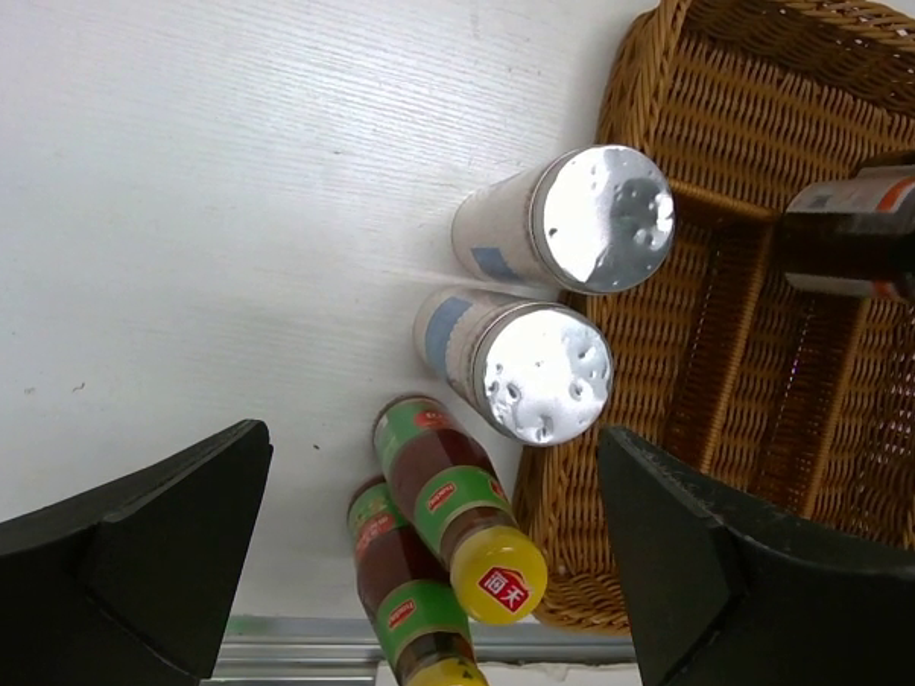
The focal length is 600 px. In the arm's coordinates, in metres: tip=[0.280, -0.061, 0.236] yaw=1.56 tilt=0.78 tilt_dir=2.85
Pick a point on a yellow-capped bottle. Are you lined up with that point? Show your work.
Yellow-capped bottle: pixel (436, 467)
Going straight down, the gripper lands at: (348, 347)
Offset right in the image ≈ 0.027 m
Offset up in the image ≈ -0.042 m
Image right, in the arm's axes = (cos(yaw), sin(yaw)) = (cos(1.56), sin(1.56)) = (0.011, 1.000)
Image up, in the arm's axes = (-sin(yaw), cos(yaw)) = (-1.000, 0.011)
Move = offset right × image right + offset up × image up = 0.027 × (0.011, 1.000) + (-0.042) × (-1.000, 0.011) = (0.042, 0.027) m
New position = tip + move = (0.280, -0.061) + (0.042, 0.027) = (0.322, -0.034) m
Distance to move = √(0.042² + 0.027²) = 0.050 m
Lined up (within 0.02 m)? 0.050 ≥ 0.02, so no
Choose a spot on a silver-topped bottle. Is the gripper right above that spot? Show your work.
Silver-topped bottle: pixel (581, 224)
Going straight down, the gripper lands at: (348, 347)
Offset right in the image ≈ 0.076 m
Offset up in the image ≈ 0.062 m
Image right, in the arm's axes = (cos(yaw), sin(yaw)) = (cos(1.56), sin(1.56)) = (0.011, 1.000)
Image up, in the arm's axes = (-sin(yaw), cos(yaw)) = (-1.000, 0.011)
Move = offset right × image right + offset up × image up = 0.076 × (0.011, 1.000) + 0.062 × (-1.000, 0.011) = (-0.061, 0.077) m
New position = tip + move = (0.280, -0.061) + (-0.061, 0.077) = (0.219, 0.016) m
Distance to move = √((-0.061)² + 0.077²) = 0.098 m
Lined up (within 0.02 m)? 0.098 ≥ 0.02, so no
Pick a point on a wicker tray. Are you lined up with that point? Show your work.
Wicker tray: pixel (804, 399)
Going straight down, the gripper lands at: (348, 347)
Offset right in the image ≈ 0.309 m
Offset up in the image ≈ -0.039 m
Image right, in the arm's axes = (cos(yaw), sin(yaw)) = (cos(1.56), sin(1.56)) = (0.011, 1.000)
Image up, in the arm's axes = (-sin(yaw), cos(yaw)) = (-1.000, 0.011)
Move = offset right × image right + offset up × image up = 0.309 × (0.011, 1.000) + (-0.039) × (-1.000, 0.011) = (0.042, 0.309) m
New position = tip + move = (0.280, -0.061) + (0.042, 0.309) = (0.322, 0.248) m
Distance to move = √(0.042² + 0.309²) = 0.312 m
Lined up (within 0.02 m)? 0.312 ≥ 0.02, so no
